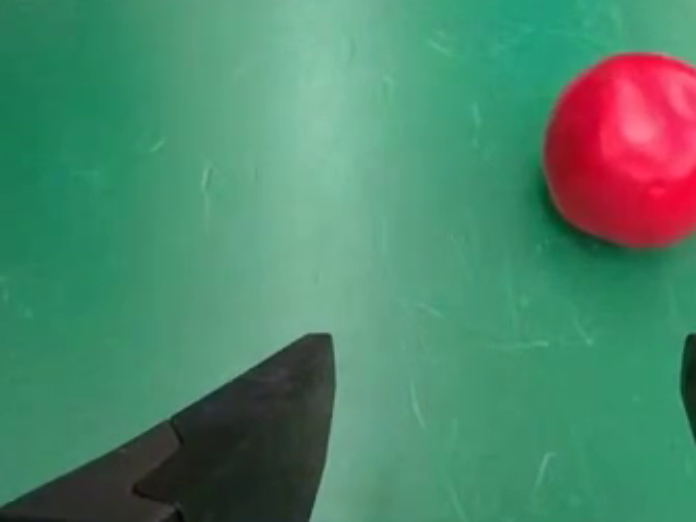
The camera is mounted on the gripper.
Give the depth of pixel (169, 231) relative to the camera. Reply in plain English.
I'd estimate 0.260 meters.
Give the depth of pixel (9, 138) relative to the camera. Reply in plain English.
I'd estimate 0.280 meters.
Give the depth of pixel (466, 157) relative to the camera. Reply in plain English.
I'd estimate 0.273 meters.
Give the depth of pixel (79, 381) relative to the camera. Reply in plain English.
I'd estimate 0.235 meters.
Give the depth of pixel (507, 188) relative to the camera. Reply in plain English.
I'd estimate 0.266 meters.
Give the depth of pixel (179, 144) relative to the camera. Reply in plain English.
I'd estimate 0.277 meters.
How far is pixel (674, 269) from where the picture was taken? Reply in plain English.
I'd estimate 0.247 meters.
